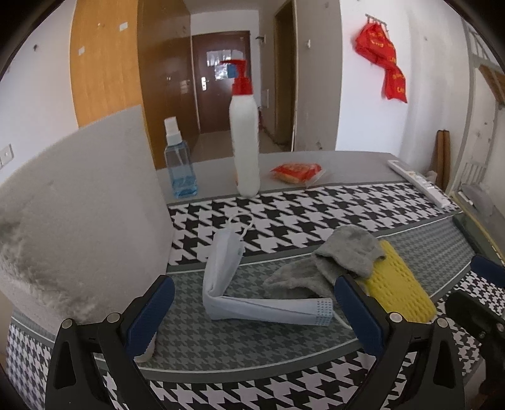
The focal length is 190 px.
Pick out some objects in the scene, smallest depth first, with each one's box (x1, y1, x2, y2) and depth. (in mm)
1. yellow sponge: [364, 241, 437, 323], 140 mm
2. gray cloth: [264, 225, 385, 302], 164 mm
3. white face mask: [202, 214, 334, 325], 173 mm
4. white pump bottle: [226, 60, 260, 198], 216 mm
5. blue spray bottle: [165, 117, 198, 198], 271 mm
6. red snack packet: [271, 163, 323, 184], 310 mm

